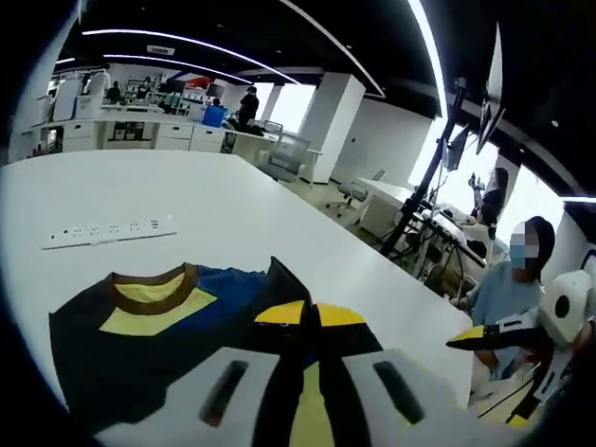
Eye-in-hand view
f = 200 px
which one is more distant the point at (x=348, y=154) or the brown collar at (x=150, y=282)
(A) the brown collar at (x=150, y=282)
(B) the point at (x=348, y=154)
(B)
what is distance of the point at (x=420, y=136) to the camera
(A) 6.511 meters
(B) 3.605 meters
(B)
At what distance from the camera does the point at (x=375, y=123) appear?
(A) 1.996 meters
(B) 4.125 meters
(B)
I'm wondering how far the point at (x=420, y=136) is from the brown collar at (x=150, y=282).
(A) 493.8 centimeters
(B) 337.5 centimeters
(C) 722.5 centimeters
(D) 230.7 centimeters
(A)
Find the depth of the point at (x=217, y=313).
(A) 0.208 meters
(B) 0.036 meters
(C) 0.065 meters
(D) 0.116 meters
(A)
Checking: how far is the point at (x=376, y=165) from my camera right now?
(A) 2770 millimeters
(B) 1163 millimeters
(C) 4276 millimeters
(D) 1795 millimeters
(C)
